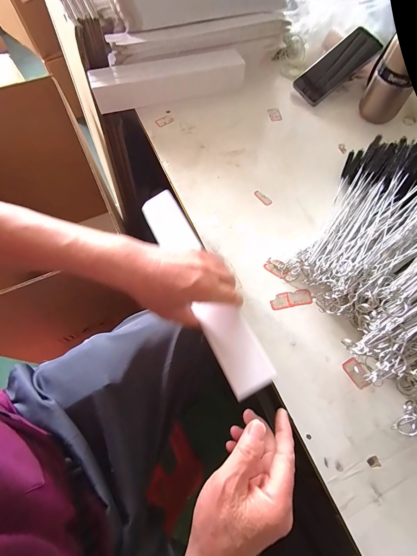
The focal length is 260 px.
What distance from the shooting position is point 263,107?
544mm

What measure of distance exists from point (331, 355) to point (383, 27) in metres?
0.679

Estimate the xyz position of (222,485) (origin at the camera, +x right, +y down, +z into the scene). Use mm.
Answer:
(12, 186, 235)

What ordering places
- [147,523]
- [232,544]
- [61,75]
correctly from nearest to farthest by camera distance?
[232,544] → [147,523] → [61,75]

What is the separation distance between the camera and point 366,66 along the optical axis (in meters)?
0.522

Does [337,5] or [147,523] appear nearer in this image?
[147,523]

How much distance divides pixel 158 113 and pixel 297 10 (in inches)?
15.71

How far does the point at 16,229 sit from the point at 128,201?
2.060 ft

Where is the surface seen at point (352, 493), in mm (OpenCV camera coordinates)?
(158, 237, 289)

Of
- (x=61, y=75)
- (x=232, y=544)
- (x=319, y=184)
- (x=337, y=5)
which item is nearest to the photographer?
(x=232, y=544)

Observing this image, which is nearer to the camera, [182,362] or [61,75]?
[182,362]

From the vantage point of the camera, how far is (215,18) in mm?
511

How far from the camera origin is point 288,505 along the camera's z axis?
0.752 ft

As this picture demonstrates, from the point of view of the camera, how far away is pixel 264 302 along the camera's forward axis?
382mm

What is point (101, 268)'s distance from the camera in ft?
0.909

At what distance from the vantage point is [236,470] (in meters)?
0.242

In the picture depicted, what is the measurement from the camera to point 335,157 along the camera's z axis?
488 mm

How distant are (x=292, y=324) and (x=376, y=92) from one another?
474 millimetres

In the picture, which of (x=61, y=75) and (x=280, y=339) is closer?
(x=280, y=339)

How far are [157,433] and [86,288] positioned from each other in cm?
37.2

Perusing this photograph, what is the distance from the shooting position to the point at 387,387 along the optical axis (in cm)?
33.0

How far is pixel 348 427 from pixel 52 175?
3.740 feet

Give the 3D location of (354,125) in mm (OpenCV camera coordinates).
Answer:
(299, -312, 534)
